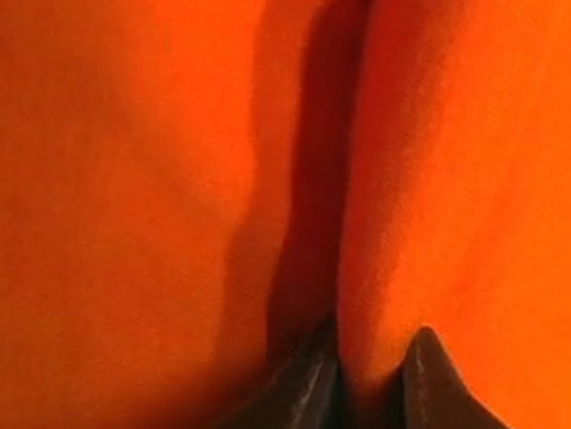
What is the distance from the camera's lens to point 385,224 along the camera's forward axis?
0.125 metres

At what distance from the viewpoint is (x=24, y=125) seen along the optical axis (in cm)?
10.6

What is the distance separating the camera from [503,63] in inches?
5.04

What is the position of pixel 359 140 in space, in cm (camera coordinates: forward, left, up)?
(12.9, -1.1, 1.1)

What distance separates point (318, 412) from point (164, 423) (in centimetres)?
2.9

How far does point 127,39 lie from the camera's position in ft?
0.364

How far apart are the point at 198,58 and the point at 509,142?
5.3cm

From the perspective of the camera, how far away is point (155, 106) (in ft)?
0.379

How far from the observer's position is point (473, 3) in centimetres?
12.5

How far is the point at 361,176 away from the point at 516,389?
5.7 centimetres

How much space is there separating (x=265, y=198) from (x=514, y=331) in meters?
0.056

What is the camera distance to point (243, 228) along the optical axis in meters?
0.128

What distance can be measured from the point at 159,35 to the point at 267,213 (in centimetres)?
3.2

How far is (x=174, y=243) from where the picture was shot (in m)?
0.122

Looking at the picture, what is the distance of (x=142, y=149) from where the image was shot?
0.380 ft

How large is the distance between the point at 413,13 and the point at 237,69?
2.8 centimetres

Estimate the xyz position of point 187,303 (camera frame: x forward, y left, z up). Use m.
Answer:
(0.125, 0.014, -0.013)

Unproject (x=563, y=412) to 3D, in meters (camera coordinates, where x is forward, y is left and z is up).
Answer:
(0.168, -0.058, -0.041)
